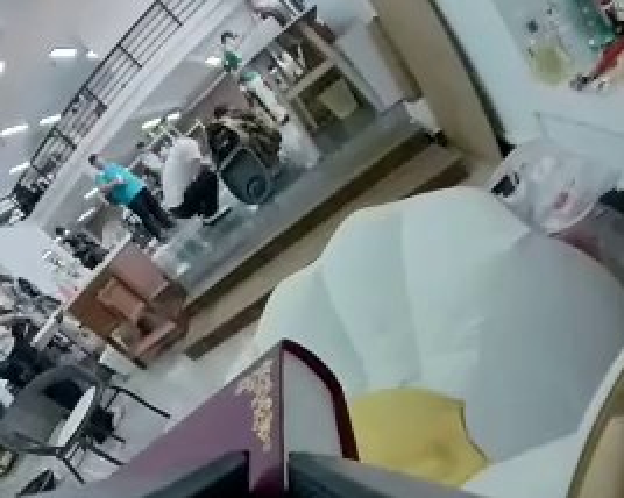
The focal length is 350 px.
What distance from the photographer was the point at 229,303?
2.00m

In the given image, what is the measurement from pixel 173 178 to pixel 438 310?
9.282ft

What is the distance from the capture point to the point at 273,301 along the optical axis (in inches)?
35.51

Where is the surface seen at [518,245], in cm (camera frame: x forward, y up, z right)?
(49.5, 0.9, 30.8)

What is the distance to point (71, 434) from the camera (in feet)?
3.87

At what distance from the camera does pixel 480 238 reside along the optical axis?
1.783ft

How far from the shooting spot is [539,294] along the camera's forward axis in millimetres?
437

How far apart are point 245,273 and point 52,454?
143.0 cm

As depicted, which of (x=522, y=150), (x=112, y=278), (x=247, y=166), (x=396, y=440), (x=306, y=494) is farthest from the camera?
(x=247, y=166)

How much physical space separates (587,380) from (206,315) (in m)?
2.04

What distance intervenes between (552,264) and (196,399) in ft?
5.44

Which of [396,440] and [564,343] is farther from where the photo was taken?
[396,440]

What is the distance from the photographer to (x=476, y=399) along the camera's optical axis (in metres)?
0.53

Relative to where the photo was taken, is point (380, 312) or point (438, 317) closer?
point (438, 317)

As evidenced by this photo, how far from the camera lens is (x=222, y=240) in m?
2.62

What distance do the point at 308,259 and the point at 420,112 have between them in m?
1.06

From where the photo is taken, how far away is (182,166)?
9.572 ft

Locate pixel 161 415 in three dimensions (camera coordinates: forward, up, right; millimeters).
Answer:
(1674, -906, -810)

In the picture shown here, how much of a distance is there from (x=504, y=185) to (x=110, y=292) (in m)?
2.14

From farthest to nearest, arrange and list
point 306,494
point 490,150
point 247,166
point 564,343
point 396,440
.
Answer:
point 247,166
point 490,150
point 396,440
point 564,343
point 306,494

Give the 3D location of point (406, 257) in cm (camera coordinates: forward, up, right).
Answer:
(68.1, -1.4, 18.4)

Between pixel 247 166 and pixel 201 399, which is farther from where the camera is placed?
pixel 247 166

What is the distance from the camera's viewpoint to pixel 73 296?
6.643 ft
